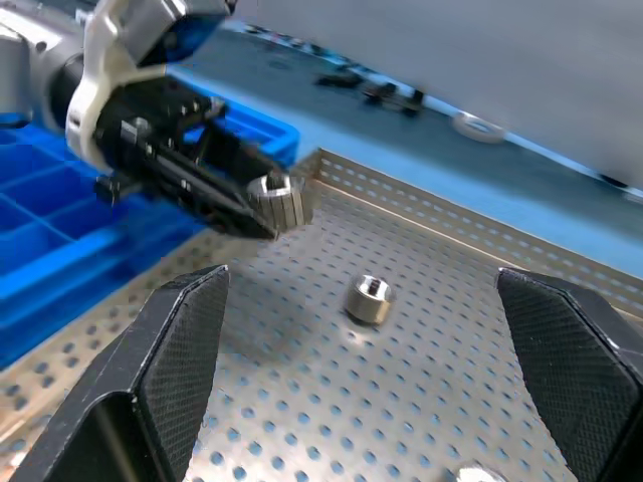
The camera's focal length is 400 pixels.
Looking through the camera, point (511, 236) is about 40cm away.
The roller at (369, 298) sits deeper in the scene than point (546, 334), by 22cm.
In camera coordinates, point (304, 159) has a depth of 41cm.
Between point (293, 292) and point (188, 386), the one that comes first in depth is point (188, 386).
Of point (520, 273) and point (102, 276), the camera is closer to point (520, 273).
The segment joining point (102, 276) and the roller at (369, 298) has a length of 18cm.
